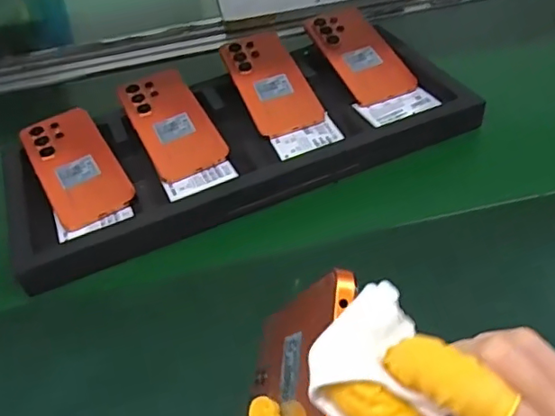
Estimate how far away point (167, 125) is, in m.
0.625
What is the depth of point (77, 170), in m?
0.592
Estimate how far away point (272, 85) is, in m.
0.654
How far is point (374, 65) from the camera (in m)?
0.677
